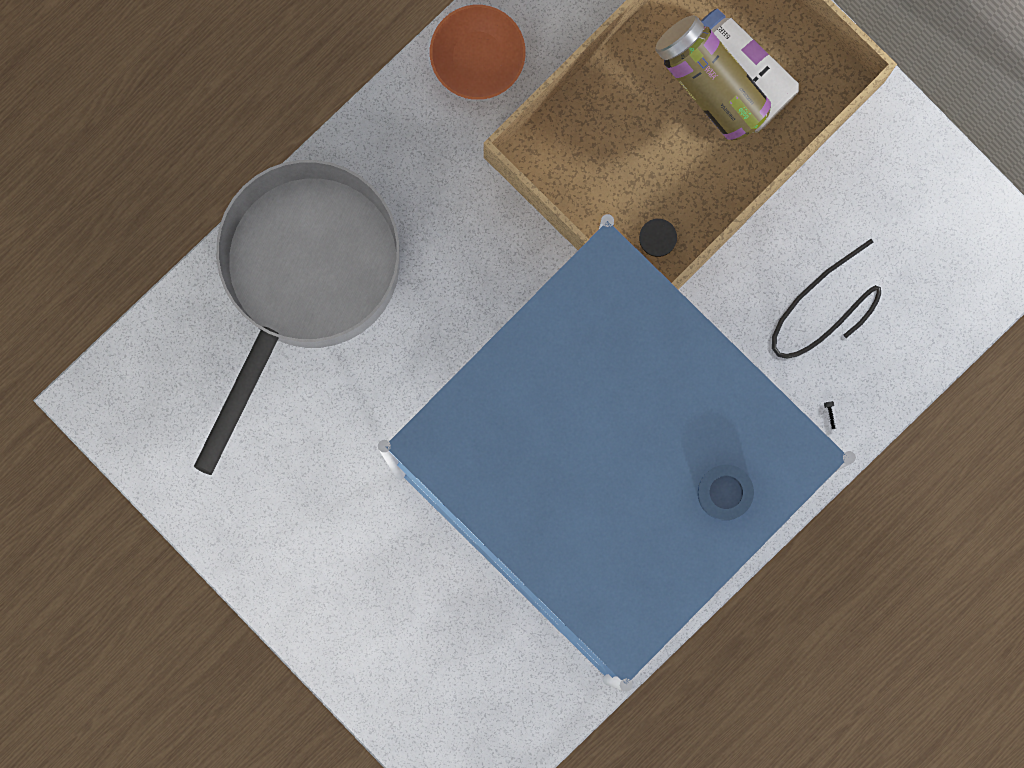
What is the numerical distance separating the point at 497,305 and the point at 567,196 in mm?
146

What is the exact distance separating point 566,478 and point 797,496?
0.730 ft

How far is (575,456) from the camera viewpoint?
11.306ft

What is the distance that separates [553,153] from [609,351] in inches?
24.44

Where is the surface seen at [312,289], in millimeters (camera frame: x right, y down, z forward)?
(-223, -106, 4016)

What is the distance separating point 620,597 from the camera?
135.29 inches

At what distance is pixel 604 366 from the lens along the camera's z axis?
345.3cm

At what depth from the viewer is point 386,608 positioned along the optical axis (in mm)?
3994

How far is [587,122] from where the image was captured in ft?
13.23

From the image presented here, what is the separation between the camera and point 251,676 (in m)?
4.91

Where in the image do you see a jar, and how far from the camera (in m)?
[713,78], 3.884 m

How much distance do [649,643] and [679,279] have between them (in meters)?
0.59

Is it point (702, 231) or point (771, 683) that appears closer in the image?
point (702, 231)

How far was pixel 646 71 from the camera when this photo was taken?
13.243ft

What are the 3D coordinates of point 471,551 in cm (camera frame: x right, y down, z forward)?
(-4.5, 18.7, 399.9)

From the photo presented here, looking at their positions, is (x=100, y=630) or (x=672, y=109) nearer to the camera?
(x=672, y=109)

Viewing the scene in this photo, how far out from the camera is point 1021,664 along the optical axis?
491.5 centimetres
